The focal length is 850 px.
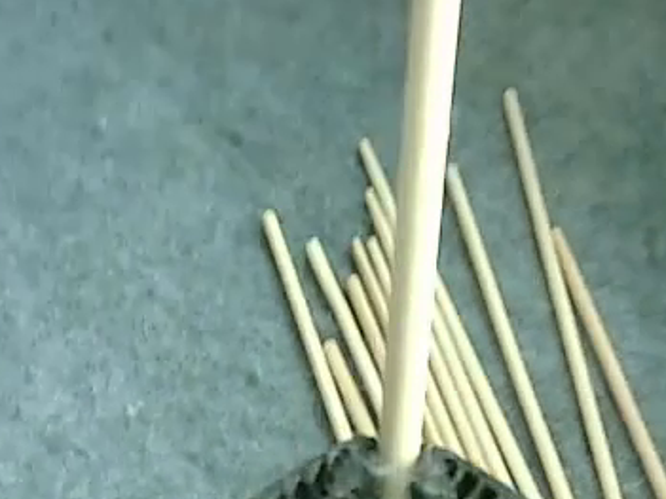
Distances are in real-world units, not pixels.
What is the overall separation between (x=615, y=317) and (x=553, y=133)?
87 millimetres

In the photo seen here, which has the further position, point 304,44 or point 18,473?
point 304,44

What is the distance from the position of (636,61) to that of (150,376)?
246 mm

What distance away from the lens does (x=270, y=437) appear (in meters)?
0.318

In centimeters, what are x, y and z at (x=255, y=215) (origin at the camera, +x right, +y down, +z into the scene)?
(-3.1, -1.4, 35.9)

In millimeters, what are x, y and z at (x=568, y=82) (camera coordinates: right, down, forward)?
(103, -74, 372)

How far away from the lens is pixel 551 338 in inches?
12.69

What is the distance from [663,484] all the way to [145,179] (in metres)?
0.239

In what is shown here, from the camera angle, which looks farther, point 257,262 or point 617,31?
point 617,31

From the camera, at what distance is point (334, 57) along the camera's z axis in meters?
0.389

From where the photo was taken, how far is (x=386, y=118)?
14.69 inches

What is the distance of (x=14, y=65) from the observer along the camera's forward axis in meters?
0.403

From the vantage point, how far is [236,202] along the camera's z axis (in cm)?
36.3

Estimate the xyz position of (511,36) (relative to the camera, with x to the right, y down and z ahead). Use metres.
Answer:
(0.080, -0.096, 0.385)

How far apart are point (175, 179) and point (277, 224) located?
49mm

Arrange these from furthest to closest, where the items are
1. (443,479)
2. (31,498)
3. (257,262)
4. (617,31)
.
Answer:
(617,31) > (257,262) > (31,498) > (443,479)

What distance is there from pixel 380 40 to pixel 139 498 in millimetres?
218

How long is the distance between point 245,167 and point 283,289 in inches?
2.30

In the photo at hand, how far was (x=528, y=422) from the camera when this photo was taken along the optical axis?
0.305 m

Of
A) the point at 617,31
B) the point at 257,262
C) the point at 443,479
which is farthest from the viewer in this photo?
the point at 617,31

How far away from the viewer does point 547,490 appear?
0.297 meters

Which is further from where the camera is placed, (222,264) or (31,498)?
(222,264)

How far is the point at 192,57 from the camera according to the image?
39.6 cm
